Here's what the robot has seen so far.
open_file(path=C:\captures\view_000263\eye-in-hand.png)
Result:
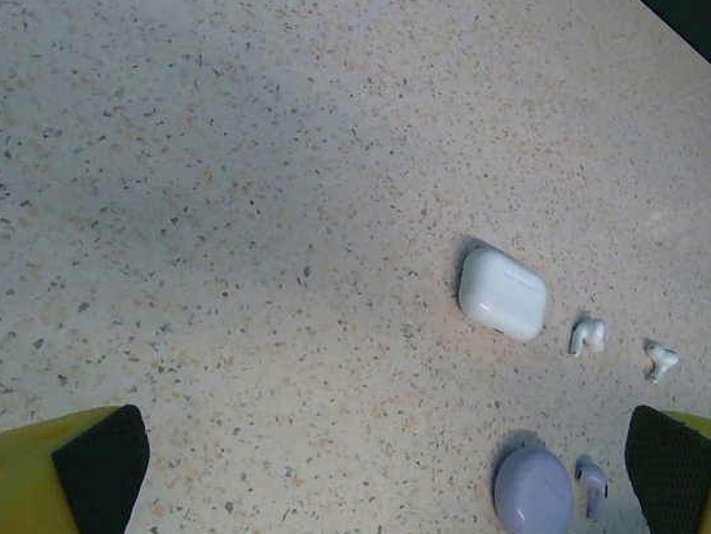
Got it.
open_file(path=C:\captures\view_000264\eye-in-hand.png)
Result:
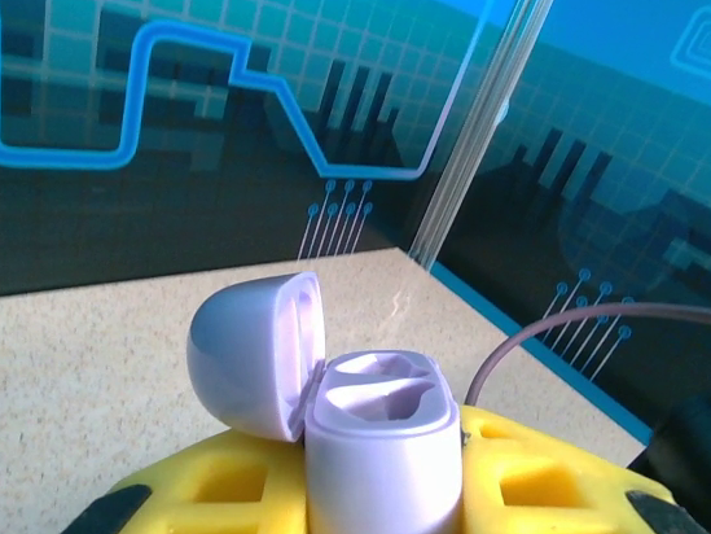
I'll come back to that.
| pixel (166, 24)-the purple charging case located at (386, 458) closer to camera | the purple charging case located at (386, 458) |
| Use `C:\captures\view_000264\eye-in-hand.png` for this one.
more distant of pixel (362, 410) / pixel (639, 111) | pixel (639, 111) |
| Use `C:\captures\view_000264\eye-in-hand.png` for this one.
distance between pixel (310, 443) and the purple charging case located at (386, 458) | 0.4 inches |
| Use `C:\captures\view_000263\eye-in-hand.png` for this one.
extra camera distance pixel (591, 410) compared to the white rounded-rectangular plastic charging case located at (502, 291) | 1.8 inches |
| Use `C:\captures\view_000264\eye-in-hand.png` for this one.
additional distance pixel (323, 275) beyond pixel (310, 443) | 27.4 inches |
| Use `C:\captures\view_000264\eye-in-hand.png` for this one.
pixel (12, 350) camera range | 18.4 inches |
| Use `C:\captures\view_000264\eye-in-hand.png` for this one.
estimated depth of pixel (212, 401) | 2.7 inches |
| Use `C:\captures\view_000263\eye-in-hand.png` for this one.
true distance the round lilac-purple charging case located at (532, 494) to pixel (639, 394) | 6.0 inches |
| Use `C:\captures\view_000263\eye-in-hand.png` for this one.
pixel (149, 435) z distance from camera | 7.8 inches |
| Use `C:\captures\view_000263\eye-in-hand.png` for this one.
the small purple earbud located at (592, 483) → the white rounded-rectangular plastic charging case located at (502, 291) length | 5.3 inches |
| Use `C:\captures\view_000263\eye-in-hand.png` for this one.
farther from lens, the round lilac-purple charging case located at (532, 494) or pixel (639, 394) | pixel (639, 394) |
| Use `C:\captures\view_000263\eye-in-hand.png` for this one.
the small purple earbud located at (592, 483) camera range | 11.9 inches |
